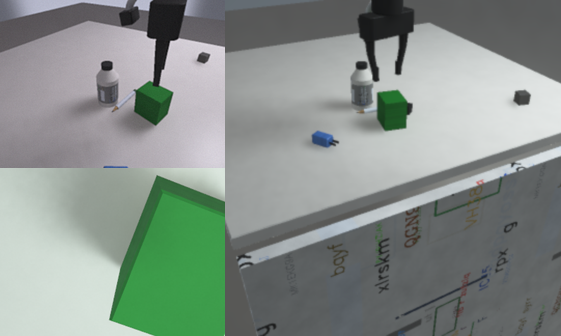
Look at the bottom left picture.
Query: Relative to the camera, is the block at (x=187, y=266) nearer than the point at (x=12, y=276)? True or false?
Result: true
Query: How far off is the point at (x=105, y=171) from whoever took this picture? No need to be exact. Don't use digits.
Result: twenty-three centimetres
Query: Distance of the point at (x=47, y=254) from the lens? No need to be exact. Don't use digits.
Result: twenty-five centimetres
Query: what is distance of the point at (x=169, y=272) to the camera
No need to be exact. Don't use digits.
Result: sixteen centimetres
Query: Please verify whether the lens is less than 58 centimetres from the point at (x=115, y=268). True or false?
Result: true
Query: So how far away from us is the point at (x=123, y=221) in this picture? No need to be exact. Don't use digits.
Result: twenty-four centimetres
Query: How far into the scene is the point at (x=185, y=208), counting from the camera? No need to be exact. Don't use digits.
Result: fifteen centimetres
